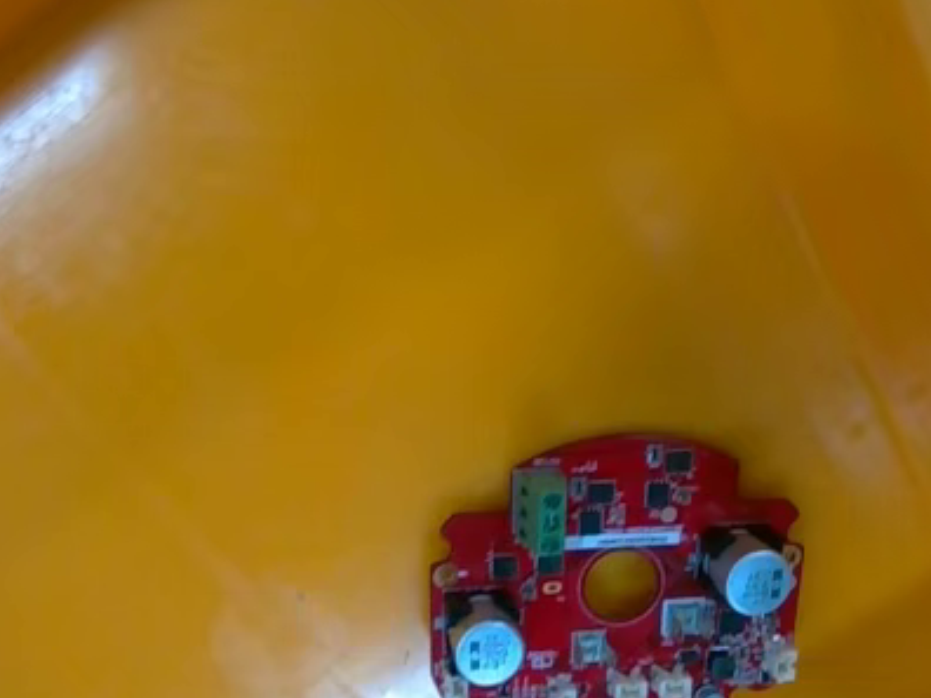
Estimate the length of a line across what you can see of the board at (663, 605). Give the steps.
True size ~ 9.0 cm
Endpoints: (431, 605), (795, 605)
Size in the image = 795 - 431 = 364 px
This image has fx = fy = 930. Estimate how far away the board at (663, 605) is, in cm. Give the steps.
Distance = focal length * true size / size in the image = 930 * 9.0 / 364 = 23.0 cm
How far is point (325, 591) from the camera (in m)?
0.222
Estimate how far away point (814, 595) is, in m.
0.240
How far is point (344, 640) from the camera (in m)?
0.229
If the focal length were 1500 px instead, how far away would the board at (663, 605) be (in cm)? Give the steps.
Distance = focal length * true size / size in the image = 1500 * 9.0 / 364 = 37.1 cm
